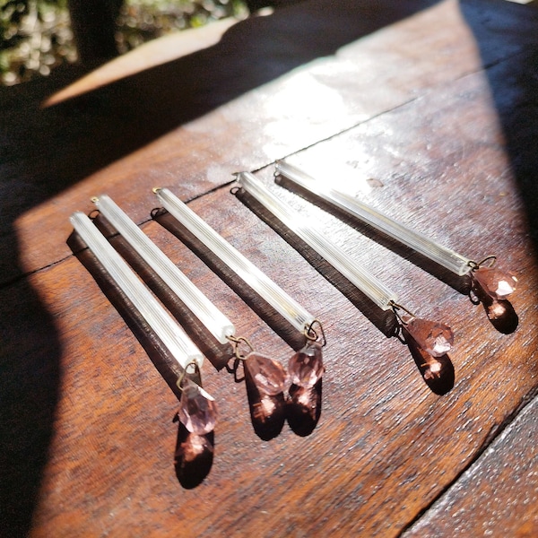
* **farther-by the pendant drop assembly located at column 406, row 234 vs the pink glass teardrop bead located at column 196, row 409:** 5.3 centimeters.
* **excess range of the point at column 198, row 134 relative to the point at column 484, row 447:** 12.4 centimeters.
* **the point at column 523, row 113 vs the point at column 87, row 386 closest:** The point at column 87, row 386.
